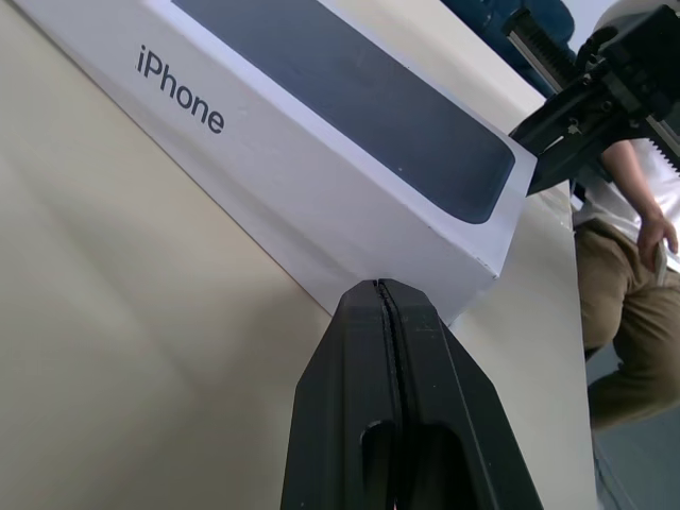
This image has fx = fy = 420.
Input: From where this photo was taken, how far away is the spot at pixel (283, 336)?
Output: 10.5 centimetres
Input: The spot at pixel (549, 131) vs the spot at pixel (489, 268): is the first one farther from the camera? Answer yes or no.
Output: Yes
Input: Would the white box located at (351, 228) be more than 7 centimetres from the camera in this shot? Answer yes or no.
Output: Yes
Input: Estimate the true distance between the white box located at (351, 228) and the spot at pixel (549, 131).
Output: 12.6 centimetres
